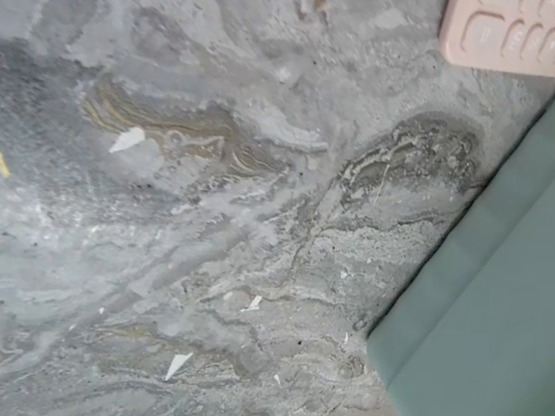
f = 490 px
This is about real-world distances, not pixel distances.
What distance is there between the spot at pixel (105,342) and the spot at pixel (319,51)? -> 15.6 cm
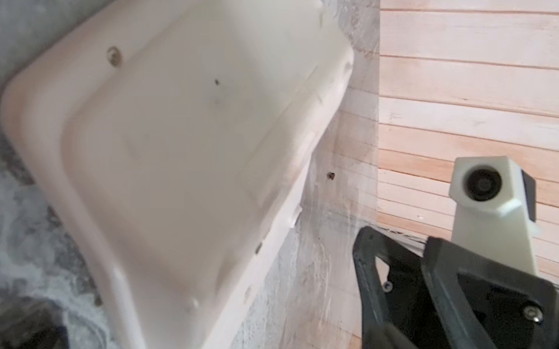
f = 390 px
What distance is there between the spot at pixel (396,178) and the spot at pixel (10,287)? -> 70.4 cm
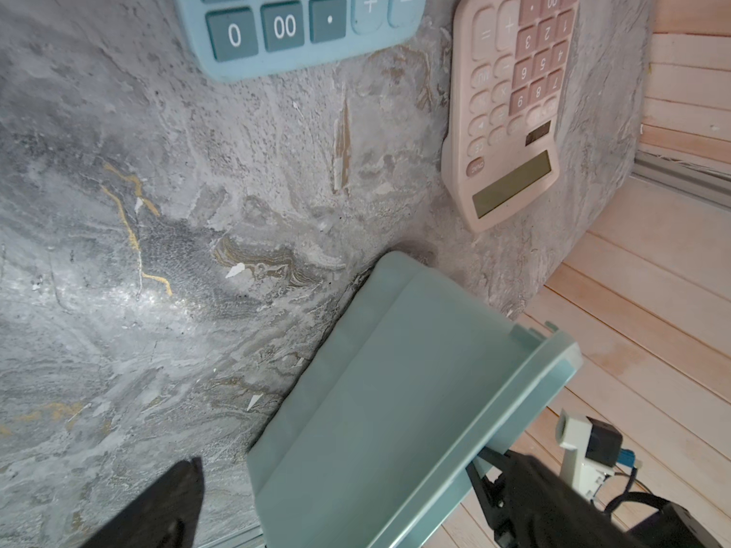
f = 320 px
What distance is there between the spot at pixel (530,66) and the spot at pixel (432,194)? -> 10.3 cm
